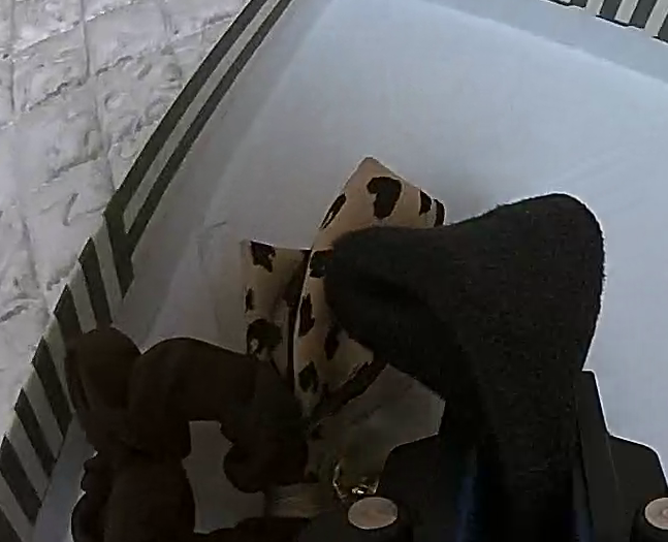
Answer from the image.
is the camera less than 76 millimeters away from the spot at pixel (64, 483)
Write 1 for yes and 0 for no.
0
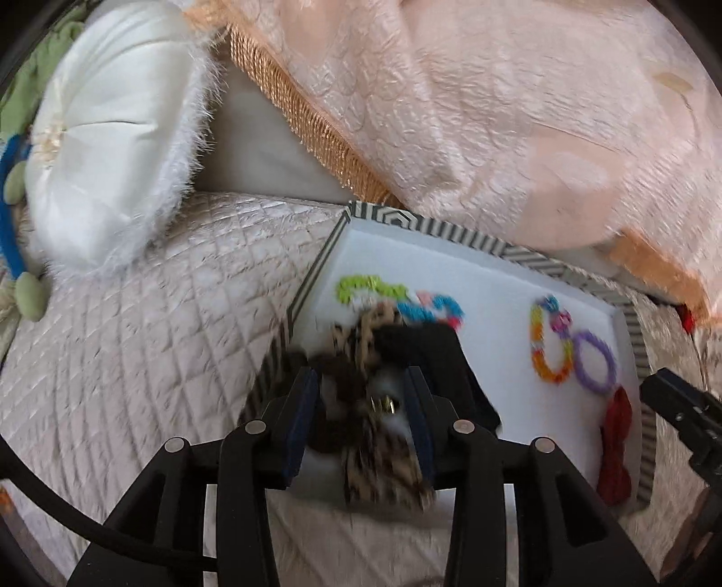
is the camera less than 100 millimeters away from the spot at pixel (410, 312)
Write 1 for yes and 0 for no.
0
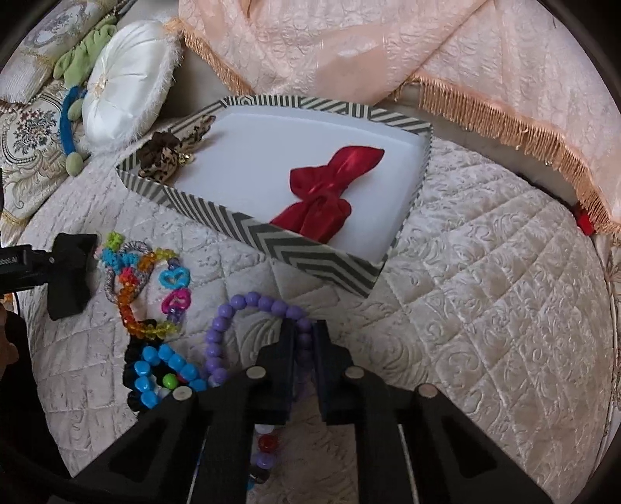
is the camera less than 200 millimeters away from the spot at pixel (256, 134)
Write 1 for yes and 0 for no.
0
